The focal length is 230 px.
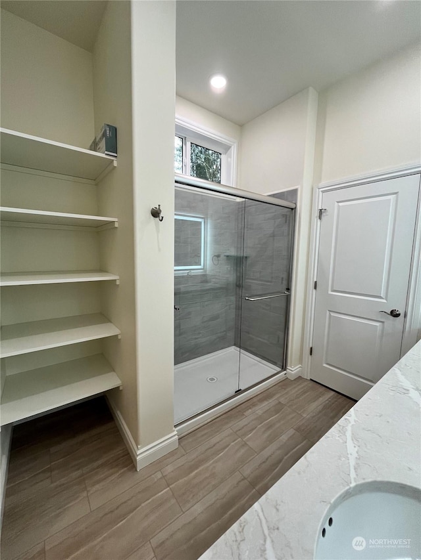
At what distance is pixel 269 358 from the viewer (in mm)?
2613

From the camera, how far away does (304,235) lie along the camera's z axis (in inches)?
90.4

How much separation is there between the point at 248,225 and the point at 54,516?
8.57 ft

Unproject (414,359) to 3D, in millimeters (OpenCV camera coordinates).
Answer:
(1073, 419, 1189)

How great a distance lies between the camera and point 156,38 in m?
1.21

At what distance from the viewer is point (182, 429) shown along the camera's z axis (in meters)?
1.68

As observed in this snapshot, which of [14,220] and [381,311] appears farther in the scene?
[381,311]

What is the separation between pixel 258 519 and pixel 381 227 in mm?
2124

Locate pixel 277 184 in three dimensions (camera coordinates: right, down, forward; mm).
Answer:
(716, -1020, 2396)

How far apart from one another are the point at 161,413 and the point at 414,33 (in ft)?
10.3

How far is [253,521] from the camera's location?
481 mm

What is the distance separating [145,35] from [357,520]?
208 centimetres

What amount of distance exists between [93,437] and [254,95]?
326 cm

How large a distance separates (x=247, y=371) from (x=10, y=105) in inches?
116

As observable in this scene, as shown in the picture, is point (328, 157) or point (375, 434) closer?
point (375, 434)

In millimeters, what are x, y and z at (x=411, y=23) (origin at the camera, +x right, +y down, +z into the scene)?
(1341, -1712, 1506)

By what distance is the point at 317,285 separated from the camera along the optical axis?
2.33 m

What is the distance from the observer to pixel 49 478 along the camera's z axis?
4.43 feet

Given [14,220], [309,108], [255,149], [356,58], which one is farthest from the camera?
[255,149]

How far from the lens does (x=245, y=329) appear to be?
282 centimetres

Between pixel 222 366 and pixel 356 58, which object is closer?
pixel 356 58

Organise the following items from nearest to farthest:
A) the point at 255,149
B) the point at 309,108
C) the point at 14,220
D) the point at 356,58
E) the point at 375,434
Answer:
the point at 375,434, the point at 14,220, the point at 356,58, the point at 309,108, the point at 255,149

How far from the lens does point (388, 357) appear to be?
6.21ft
